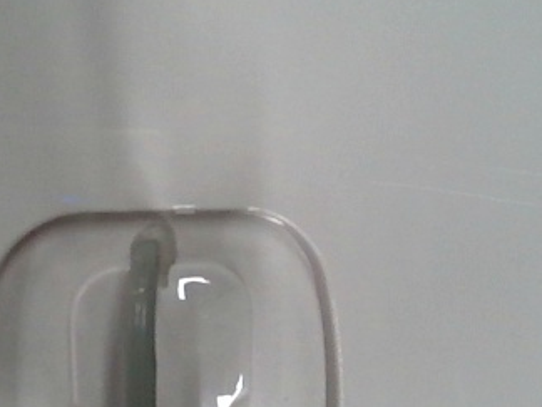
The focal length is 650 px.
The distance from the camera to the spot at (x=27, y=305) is 154 millimeters.
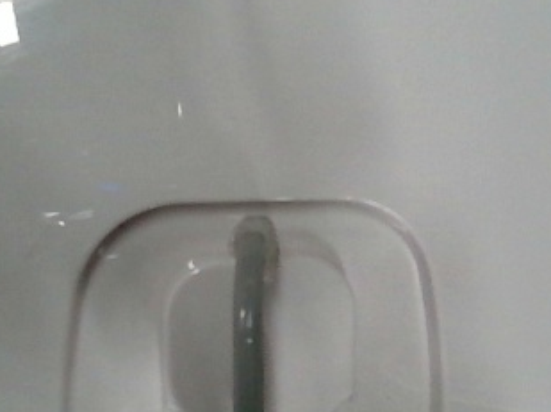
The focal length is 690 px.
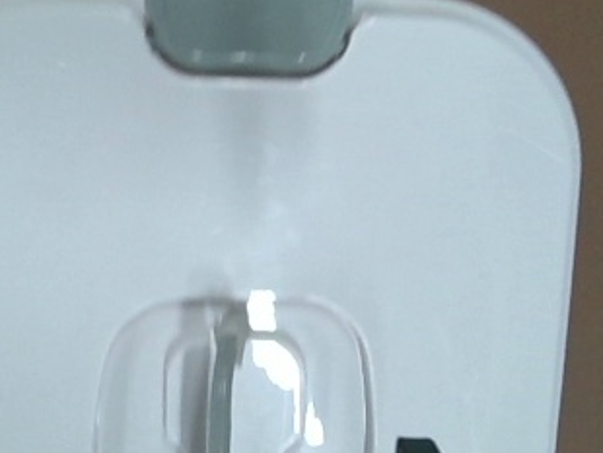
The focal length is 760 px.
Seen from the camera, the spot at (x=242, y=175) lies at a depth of 242 millimeters.
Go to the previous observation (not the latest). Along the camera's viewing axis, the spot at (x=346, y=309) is 170 millimeters out.
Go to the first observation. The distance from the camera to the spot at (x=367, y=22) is 171 millimeters.
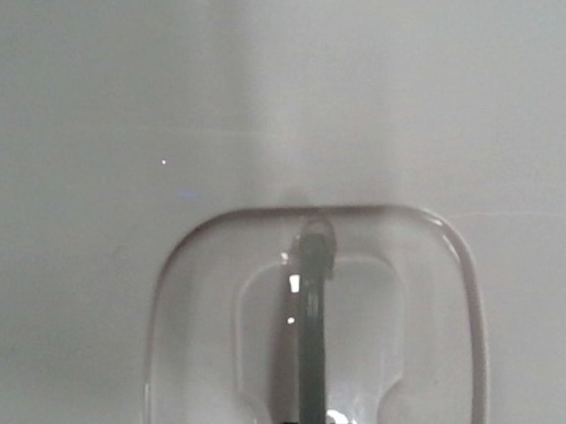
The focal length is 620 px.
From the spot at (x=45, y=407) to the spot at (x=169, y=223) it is 64 millimeters.
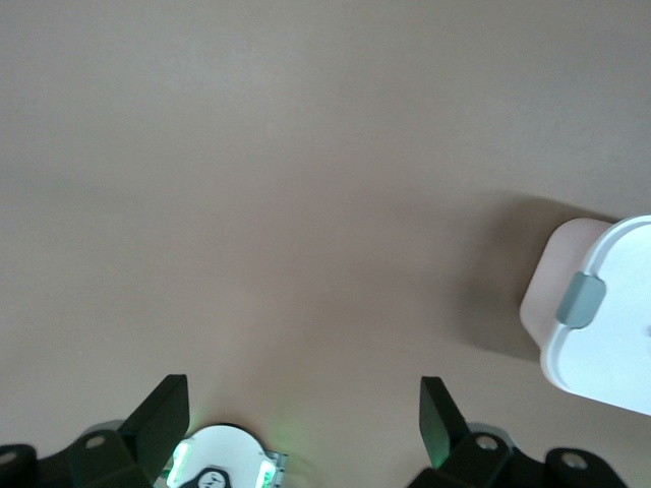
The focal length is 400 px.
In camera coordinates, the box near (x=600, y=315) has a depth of 463 millimeters.
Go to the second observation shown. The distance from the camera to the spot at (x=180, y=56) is 158 millimeters.
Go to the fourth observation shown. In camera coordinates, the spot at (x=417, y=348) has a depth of 181 millimeters.
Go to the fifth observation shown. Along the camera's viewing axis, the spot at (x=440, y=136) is 564 millimeters out.
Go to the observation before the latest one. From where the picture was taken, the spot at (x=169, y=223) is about 175 millimeters away.
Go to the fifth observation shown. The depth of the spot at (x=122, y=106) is 563 millimeters.
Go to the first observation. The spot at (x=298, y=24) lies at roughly 167 millimeters from the camera.
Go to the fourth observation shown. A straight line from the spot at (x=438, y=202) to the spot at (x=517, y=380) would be 61 millimeters long.
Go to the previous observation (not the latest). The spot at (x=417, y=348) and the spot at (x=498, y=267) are 35 millimeters apart.
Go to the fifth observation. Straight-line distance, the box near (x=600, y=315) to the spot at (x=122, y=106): 689 millimeters.
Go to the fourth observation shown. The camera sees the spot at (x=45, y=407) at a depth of 180 millimeters.
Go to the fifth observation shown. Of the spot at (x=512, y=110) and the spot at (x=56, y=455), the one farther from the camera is the spot at (x=512, y=110).
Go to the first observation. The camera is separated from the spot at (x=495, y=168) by 184 millimeters.
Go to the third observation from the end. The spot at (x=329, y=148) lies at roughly 245 millimeters from the camera.
